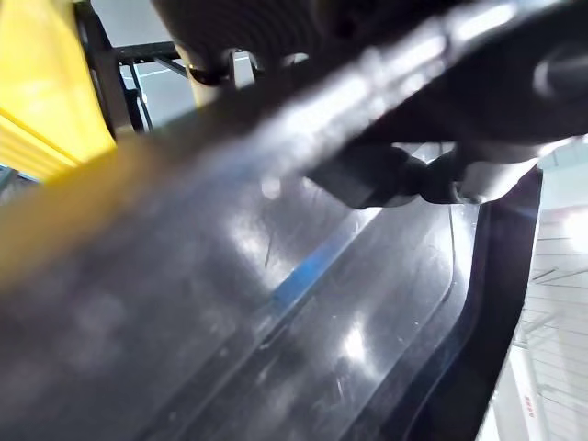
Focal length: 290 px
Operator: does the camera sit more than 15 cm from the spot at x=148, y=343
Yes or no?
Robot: no
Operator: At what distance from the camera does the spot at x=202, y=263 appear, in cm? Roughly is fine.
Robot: 9 cm
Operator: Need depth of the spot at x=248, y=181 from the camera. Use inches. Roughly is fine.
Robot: 3 in
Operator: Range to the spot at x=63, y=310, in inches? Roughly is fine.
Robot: 3 in
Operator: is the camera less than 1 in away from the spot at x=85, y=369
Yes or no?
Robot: no
